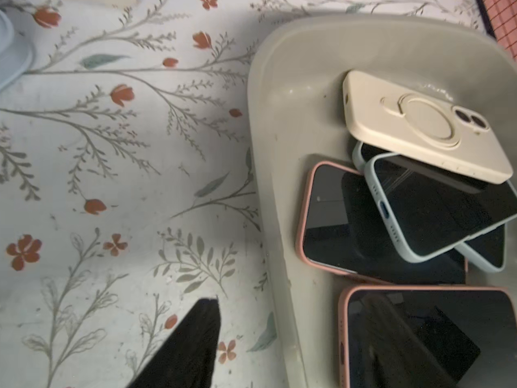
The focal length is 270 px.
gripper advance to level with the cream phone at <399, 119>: 14.7 cm
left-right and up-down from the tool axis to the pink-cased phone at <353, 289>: right by 4.3 cm, down by 6.2 cm
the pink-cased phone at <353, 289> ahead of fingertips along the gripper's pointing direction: 5.8 cm
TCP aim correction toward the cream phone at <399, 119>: right by 9.1 cm, up by 1.3 cm
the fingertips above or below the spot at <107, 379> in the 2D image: above
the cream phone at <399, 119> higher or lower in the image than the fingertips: higher
